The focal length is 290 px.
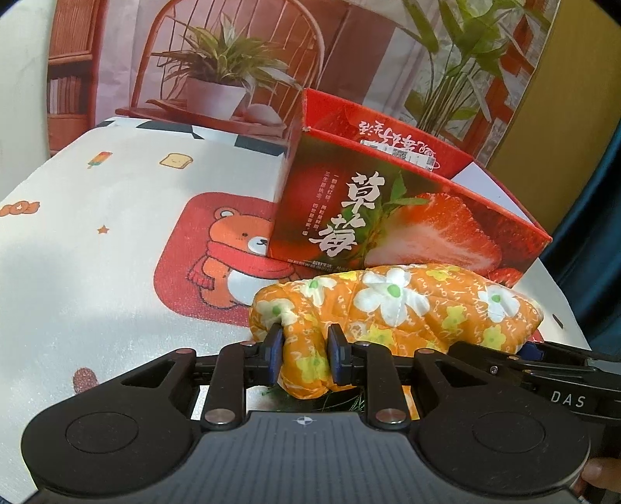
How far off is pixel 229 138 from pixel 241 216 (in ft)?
0.76

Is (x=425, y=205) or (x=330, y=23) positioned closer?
(x=425, y=205)

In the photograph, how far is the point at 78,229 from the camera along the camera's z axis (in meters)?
0.21

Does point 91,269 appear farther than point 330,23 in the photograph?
No

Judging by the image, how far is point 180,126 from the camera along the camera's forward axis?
1.461ft

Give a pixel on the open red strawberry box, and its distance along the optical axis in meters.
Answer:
[388, 217], 0.226 meters

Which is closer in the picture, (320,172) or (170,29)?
(320,172)

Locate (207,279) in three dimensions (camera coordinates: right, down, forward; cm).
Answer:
(-7.8, 1.5, 22.3)

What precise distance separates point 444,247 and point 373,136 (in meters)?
0.22

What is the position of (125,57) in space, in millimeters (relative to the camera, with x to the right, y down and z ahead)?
(-399, -451, 428)

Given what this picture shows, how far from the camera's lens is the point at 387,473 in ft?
0.14

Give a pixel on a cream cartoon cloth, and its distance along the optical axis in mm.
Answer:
(117,233), 223 mm

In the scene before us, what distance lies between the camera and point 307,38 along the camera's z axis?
0.45 metres

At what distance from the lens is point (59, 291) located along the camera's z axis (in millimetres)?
162

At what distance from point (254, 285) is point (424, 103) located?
1.884 feet

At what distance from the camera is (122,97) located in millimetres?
493

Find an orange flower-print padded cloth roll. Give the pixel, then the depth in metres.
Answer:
(392, 306), 0.150 metres

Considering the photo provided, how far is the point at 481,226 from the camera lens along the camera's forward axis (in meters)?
0.23

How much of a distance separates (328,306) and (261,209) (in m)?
0.19

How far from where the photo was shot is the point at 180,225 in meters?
0.26
